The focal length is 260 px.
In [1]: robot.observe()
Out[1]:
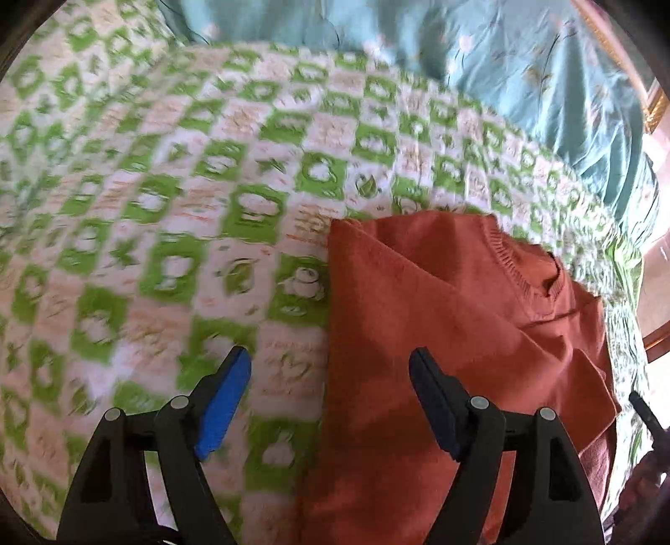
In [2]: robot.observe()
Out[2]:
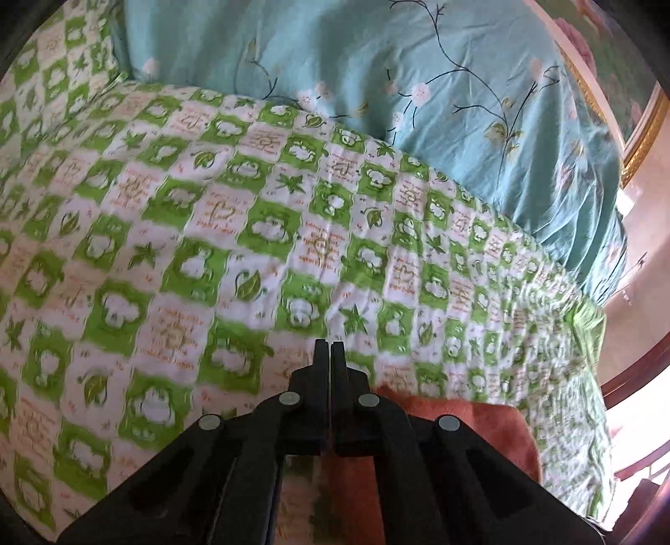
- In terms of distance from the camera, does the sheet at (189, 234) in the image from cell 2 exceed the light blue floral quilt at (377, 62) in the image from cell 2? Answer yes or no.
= No.
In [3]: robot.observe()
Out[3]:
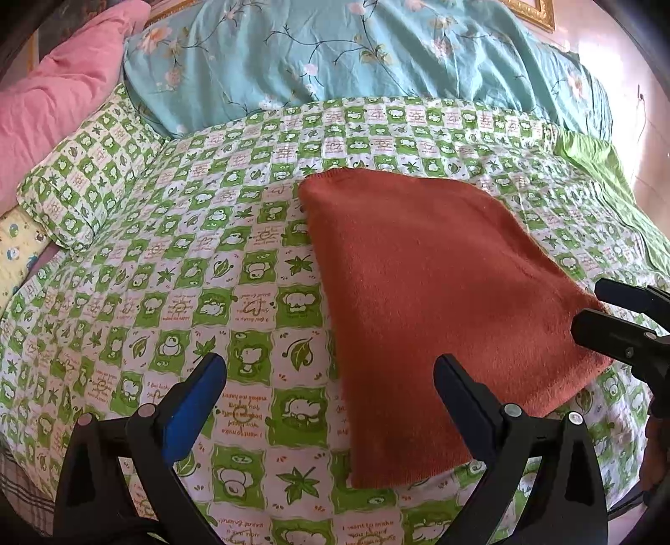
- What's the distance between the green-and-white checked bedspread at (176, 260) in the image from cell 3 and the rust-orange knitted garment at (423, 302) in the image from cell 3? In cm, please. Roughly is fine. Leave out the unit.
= 27
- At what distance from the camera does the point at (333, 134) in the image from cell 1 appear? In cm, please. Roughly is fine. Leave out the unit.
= 20
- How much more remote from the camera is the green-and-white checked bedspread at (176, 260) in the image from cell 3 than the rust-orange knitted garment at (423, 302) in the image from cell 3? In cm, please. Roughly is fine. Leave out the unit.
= 11
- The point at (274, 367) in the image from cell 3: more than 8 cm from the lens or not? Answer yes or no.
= Yes.
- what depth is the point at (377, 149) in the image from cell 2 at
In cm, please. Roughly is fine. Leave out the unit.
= 23
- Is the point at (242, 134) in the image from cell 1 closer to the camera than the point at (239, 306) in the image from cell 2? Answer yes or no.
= No.
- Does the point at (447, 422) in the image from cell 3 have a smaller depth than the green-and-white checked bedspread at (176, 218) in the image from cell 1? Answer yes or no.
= Yes.
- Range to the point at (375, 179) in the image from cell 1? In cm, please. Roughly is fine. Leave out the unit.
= 20
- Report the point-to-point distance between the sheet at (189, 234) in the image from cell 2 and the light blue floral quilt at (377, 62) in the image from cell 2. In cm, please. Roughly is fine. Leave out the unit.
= 25
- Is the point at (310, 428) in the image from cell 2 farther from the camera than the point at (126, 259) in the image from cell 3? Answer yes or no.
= No.
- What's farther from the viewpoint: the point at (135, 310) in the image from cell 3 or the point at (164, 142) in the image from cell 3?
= point at (164, 142) in the image from cell 3
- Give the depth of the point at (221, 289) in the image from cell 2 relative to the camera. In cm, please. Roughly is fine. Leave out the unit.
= 13
